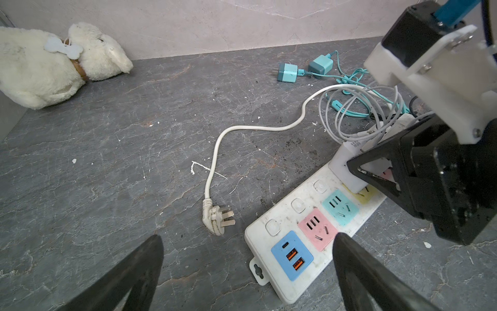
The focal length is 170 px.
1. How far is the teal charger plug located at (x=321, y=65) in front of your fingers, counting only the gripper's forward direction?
0.399 metres
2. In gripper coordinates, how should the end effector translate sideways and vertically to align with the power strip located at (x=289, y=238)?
Right 0.047 metres / down 0.085 metres
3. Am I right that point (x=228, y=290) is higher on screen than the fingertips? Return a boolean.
False
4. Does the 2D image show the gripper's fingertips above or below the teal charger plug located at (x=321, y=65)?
Below
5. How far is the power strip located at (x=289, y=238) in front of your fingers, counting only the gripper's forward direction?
0.070 metres
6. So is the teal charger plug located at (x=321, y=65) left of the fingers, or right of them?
Right
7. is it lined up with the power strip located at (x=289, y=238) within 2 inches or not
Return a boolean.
False
